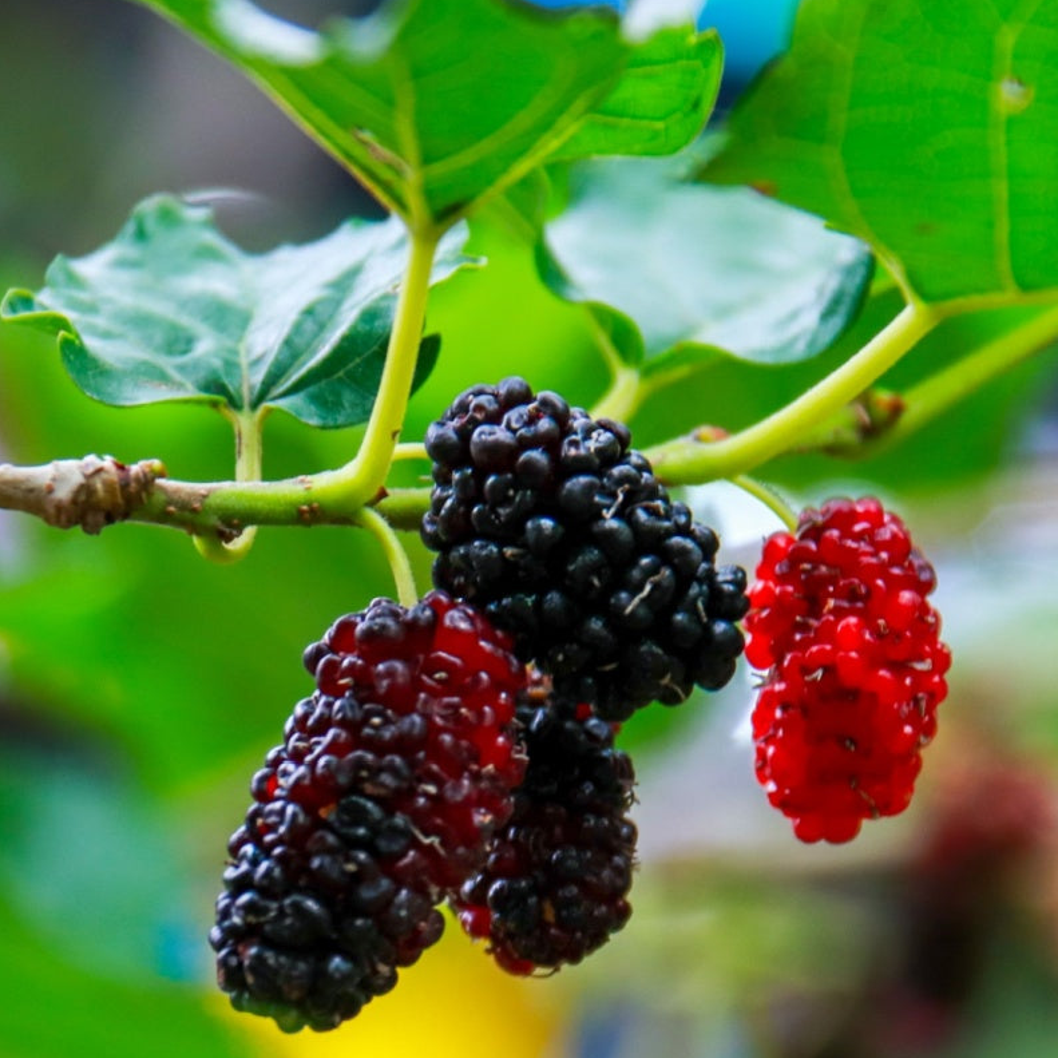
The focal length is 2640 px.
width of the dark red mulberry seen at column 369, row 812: 1.3 centimeters.
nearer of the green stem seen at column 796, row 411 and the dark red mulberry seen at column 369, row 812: The dark red mulberry.
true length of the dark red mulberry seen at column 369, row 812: 2.5 centimeters.
